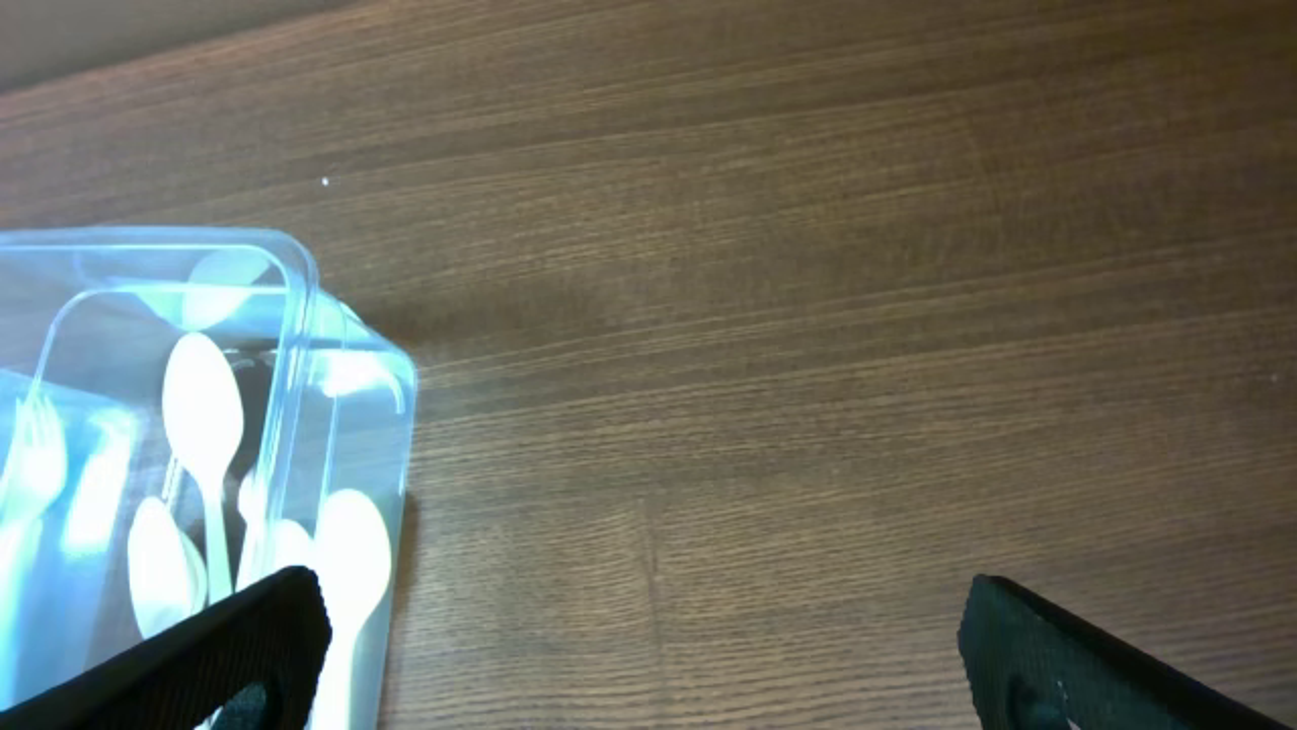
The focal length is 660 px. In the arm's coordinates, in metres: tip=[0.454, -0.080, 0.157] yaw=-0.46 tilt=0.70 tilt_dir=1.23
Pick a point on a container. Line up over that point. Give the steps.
Container: at (110, 290)
Going straight down, the gripper lands at: (683, 565)
Offset right in the picture: about -0.208 m
Offset up in the picture: about 0.096 m
Picture right, in the arm's axes = (cos(yaw), sin(yaw)) = (cos(-0.46), sin(-0.46)) = (0.896, -0.444)
Picture up, in the arm's axes = (-sin(yaw), cos(yaw)) = (0.444, 0.896)
Move = offset right * picture right + offset up * picture up = -0.208 * (0.896, -0.444) + 0.096 * (0.444, 0.896) = (-0.144, 0.178) m
Goal = tip + move = (0.454, -0.080) + (-0.144, 0.178) = (0.310, 0.098) m
Length of the move = sqrt((-0.144)^2 + 0.178^2) = 0.229 m
Lined up before the move (within 0.02 m)? 0.229 >= 0.02, so no
